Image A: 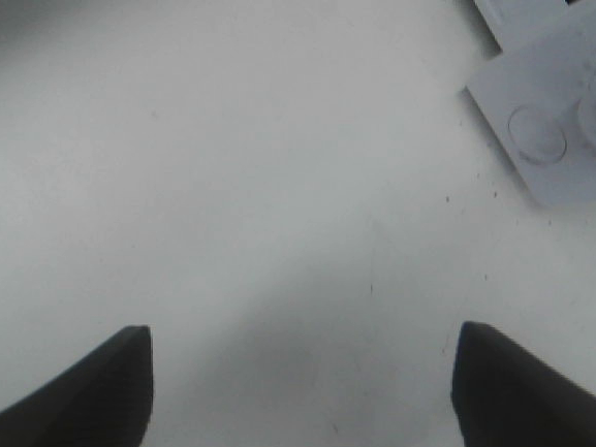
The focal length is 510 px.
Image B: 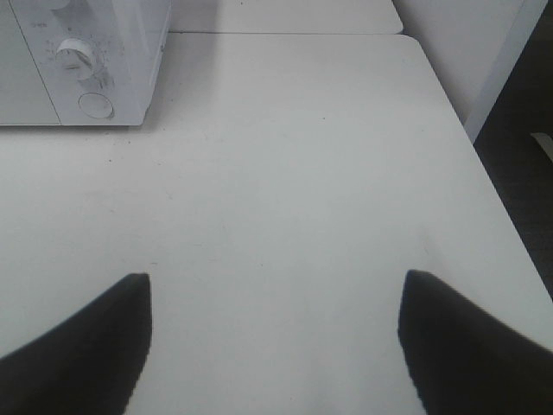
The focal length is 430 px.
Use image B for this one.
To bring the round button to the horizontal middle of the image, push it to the right.
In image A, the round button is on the right.
